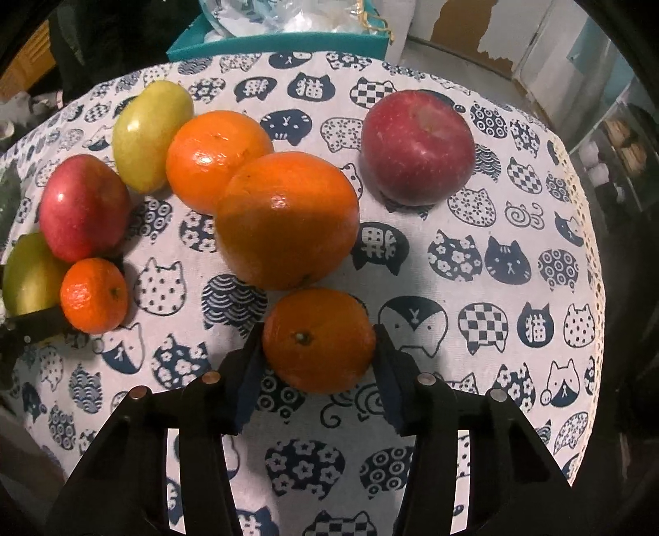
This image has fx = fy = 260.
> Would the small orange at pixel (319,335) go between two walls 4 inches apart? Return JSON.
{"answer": true}
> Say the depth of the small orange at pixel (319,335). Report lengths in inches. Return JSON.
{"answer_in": 3.3}
